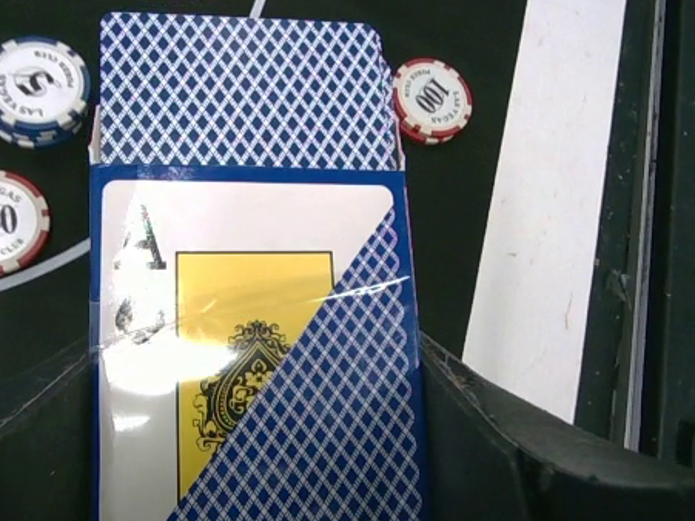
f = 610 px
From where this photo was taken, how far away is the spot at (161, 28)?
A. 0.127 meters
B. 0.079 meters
A

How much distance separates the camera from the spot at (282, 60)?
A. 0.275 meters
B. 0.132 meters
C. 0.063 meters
B

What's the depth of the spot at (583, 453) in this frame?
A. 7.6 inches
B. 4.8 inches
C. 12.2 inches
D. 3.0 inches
D

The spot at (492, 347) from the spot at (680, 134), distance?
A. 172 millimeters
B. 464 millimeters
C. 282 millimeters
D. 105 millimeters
A

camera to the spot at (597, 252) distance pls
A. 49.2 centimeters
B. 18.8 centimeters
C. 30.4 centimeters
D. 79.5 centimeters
C

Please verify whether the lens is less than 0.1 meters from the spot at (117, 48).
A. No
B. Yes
A

